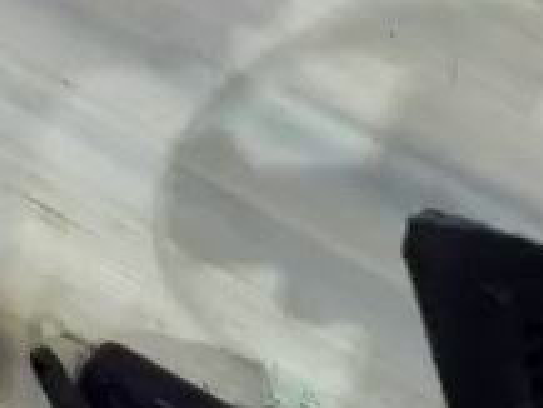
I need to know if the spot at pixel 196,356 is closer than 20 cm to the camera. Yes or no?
No

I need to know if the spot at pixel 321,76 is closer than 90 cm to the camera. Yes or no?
Yes

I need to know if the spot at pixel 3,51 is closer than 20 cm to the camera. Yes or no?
No

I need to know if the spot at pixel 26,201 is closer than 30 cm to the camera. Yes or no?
No

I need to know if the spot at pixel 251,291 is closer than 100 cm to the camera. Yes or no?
Yes

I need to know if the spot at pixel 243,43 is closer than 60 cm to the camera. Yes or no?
Yes

